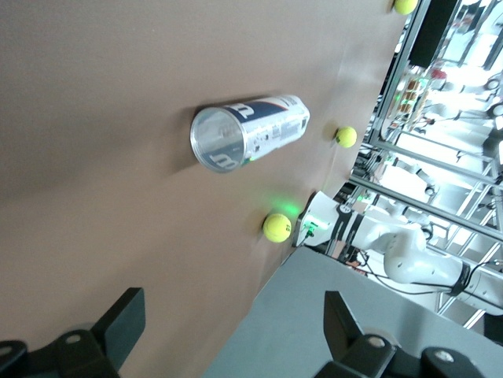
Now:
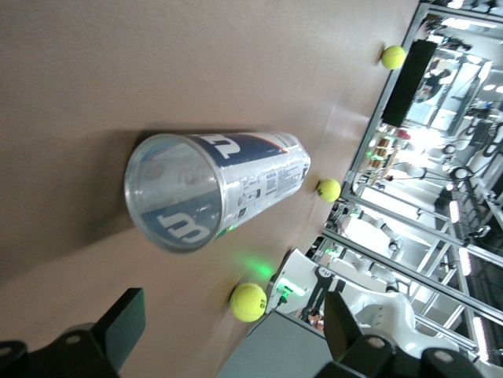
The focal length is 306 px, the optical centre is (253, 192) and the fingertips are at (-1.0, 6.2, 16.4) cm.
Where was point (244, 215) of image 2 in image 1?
[259, 151]
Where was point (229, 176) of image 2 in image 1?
[247, 128]
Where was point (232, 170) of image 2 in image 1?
[249, 124]
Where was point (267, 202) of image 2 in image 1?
[275, 143]
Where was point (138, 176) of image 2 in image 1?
[197, 132]
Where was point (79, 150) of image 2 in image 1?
[169, 121]
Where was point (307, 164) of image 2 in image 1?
[306, 116]
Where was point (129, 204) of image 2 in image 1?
[193, 148]
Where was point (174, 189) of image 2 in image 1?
[217, 139]
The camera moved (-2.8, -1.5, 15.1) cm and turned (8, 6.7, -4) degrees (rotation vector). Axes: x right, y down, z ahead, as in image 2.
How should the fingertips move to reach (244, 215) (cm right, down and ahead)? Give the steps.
Match in image 1: (259, 151)
Lens distortion: small
Without the rotation = (259, 151) rotated by (-8, -6.7, 4) degrees = (225, 193)
Disparity in y = 193 - 215 = -22 px
Pixels from centre = 193 - 192 = 1 px
Depth = (focal length * move down - pixels from centre * move ahead) / disparity = (306 * (-1.5) - 1 * 15.1) / (-22) = (-459 - 15.1) / (-22) = -474.1 / (-22) = 21.6 cm
Right of the camera = (x - centre x) * depth / focal length = (244 - 253) * 21.6 / 306 = -0.6 cm
Down from the camera = (y - centre y) * depth / focal length = (215 - 192) * 21.6 / 306 = 1.6 cm
Offset = (right, down, depth) - fingertips = (-0.6, 1.6, 21.6) - (-1.0, 6.2, 16.4) = (0.4, -4.6, 5.2) cm
If I closed now, would that point be between the fingertips? no
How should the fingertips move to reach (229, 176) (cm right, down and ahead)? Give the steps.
Match in image 1: (247, 128)
Lens distortion: small
Without the rotation = (247, 128) rotated by (-8, -6.7, 4) degrees = (214, 170)
Disparity in x = 214 - 229 = -15 px
Pixels from centre = 214 - 253 = -39 px
Depth = (focal length * move right - pixels from centre * move ahead) / disparity = (306 * (-2.8) - (-39) * 15.1) / (-15) = (-856.8 - (-588.9)) / (-15) = -267.9 / (-15) = 17.9 cm
Right of the camera = (x - centre x) * depth / focal length = (229 - 253) * 17.9 / 306 = -1.4 cm
Down from the camera = (y - centre y) * depth / focal length = (176 - 192) * 17.9 / 306 = -0.9 cm
Offset = (right, down, depth) - fingertips = (-1.4, -0.9, 17.9) - (-1.0, 6.2, 16.4) = (-0.4, -7.1, 1.5) cm
If I closed now, would that point be between the fingertips? no
